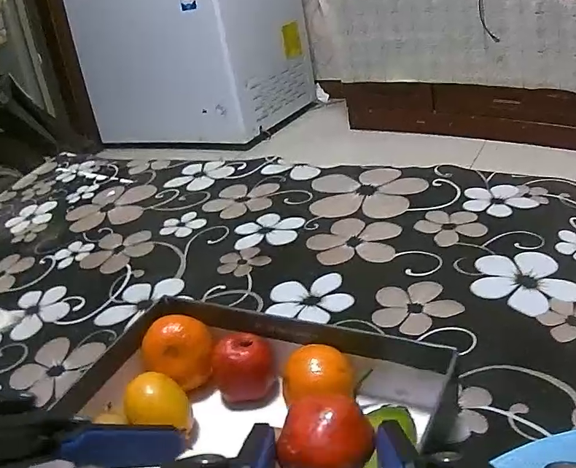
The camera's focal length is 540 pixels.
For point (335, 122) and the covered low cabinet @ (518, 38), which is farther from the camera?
Point (335, 122) is the farther one.

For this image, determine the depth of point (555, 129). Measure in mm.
1540 mm.

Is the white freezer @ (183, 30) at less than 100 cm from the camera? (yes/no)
No.

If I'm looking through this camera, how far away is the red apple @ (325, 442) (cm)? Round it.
Somewhere near 13 cm.

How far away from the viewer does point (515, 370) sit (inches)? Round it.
Maybe 10 in.

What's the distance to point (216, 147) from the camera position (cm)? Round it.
Somewhere near 204 cm.

